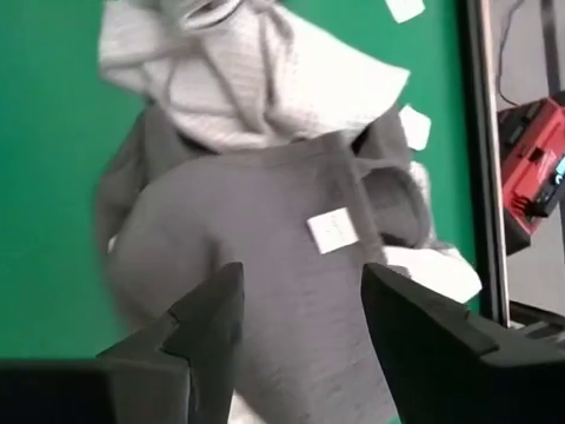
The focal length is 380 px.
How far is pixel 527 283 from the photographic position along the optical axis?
5.242 ft

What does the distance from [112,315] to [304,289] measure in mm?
170

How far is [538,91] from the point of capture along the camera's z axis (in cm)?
161.2

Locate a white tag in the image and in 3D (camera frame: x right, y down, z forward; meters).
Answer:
[333, 231], at (0.035, 0.013, 0.263)

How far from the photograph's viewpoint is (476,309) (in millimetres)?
419

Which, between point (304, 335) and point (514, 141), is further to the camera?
point (514, 141)

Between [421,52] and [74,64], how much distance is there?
321 mm

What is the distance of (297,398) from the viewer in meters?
0.184

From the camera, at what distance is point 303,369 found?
0.630 ft

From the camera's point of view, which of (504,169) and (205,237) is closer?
(205,237)

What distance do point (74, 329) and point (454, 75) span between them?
428 millimetres

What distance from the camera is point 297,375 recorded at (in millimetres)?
188

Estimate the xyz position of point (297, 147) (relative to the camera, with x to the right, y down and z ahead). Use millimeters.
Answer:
(10, -46, 278)

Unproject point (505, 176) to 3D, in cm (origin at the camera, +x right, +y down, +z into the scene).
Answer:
(61.0, -9.8, 105.9)

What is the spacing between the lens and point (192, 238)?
7.53 inches

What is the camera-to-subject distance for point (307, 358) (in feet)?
0.646

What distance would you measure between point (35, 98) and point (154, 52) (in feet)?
0.310

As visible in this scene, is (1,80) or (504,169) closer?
(1,80)
